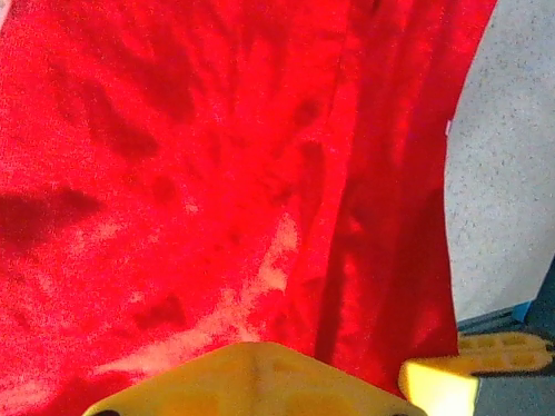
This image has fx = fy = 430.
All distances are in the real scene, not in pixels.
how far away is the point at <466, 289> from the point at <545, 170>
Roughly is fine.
Straight line: 161 mm.
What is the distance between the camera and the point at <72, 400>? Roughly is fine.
Depth: 143 mm.
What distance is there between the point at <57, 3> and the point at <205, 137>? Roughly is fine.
Approximately 60 mm.
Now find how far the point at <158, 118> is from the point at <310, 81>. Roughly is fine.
Looks like 66 mm.
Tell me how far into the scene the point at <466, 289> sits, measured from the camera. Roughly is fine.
Its depth is about 416 mm.
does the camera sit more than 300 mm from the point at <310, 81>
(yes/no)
no
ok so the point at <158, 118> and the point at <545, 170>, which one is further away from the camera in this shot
That's the point at <545, 170>.
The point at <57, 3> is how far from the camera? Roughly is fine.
Looks like 105 mm.
